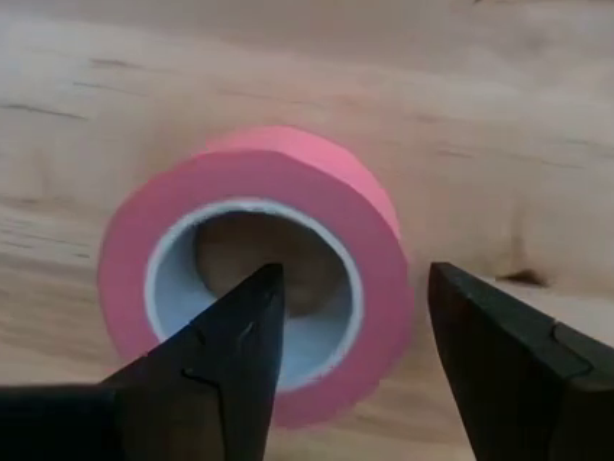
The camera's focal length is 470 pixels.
Question: For alignment with the pink tape roll, would you move the gripper left or right?
Answer: left

Question: up or down, gripper frame, gripper line to the pink tape roll, how far
Use centimeters. Round it.
Answer: up by 3

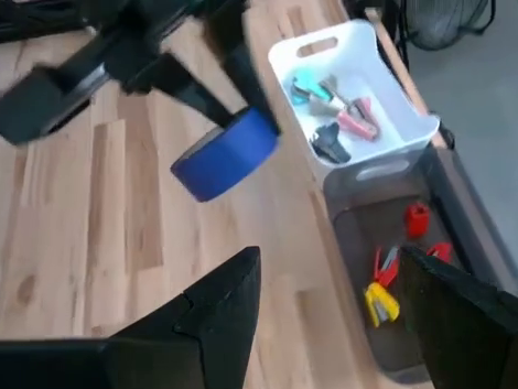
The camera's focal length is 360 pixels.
Question: For alignment with the blue tape roll, would you move the gripper left or right?
Answer: left

Question: up or down, gripper frame, gripper line to the white bin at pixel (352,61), how far
Use centimeters. Round it.
Answer: up by 6

